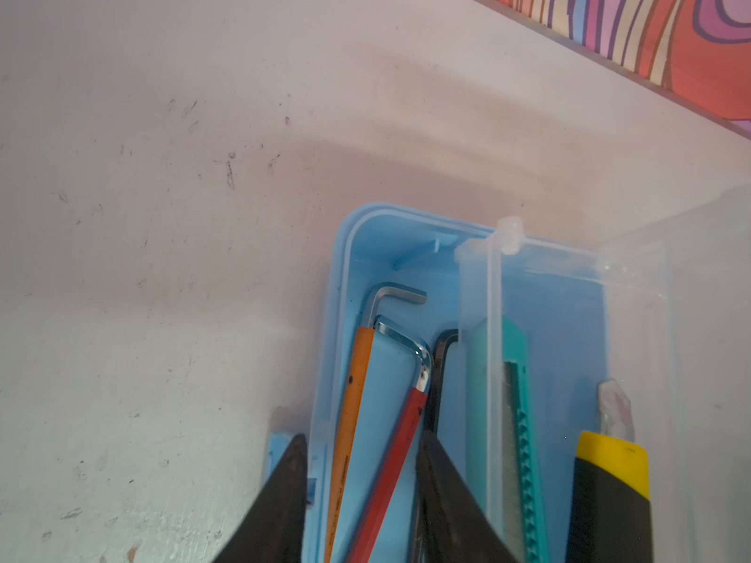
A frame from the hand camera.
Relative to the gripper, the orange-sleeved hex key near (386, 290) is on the right.
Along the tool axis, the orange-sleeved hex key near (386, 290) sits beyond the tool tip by 12.1 centimeters.
